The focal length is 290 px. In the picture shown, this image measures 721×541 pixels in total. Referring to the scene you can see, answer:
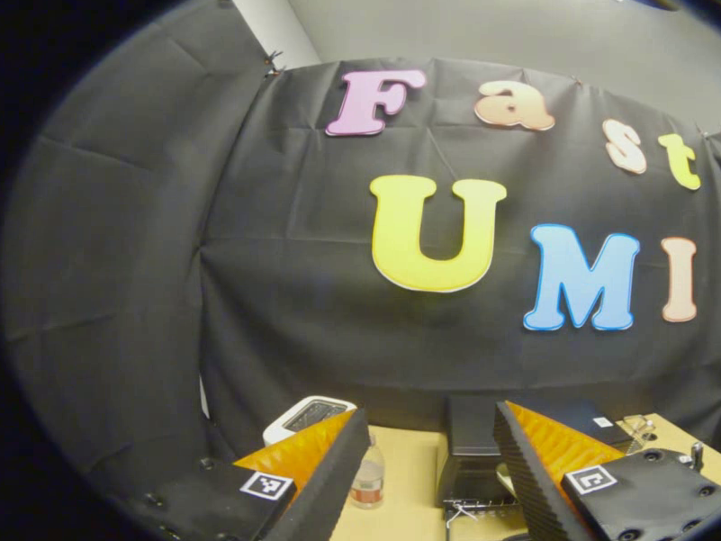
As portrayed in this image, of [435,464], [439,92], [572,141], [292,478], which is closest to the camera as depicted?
[292,478]

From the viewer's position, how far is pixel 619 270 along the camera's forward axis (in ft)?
1.814

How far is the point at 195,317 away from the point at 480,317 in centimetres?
75.2

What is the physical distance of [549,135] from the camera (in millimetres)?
618

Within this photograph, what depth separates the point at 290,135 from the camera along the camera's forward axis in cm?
79.2

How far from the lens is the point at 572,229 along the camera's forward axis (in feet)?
1.986

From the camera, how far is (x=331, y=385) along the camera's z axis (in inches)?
28.80

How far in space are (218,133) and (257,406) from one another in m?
0.920

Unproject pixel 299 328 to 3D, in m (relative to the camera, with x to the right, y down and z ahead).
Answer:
(-0.168, 0.170, 0.744)

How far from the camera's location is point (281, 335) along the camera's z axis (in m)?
0.752

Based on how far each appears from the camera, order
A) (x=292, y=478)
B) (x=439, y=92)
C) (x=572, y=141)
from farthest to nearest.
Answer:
1. (x=439, y=92)
2. (x=572, y=141)
3. (x=292, y=478)

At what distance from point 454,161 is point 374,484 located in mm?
858

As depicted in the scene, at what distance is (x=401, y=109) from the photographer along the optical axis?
0.746 metres

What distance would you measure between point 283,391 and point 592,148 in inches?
49.36

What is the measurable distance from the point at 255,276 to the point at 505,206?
69.8cm

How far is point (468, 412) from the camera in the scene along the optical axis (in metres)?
0.469

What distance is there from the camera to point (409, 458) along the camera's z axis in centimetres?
55.3

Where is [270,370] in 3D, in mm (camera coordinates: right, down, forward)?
(-276, 321, 769)

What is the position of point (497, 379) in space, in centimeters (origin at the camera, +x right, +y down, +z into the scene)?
(34.5, 32.6, 63.7)

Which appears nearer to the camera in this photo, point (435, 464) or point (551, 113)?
point (435, 464)

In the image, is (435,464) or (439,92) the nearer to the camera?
(435,464)

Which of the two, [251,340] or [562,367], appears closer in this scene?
[562,367]

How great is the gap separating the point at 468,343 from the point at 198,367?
0.747m
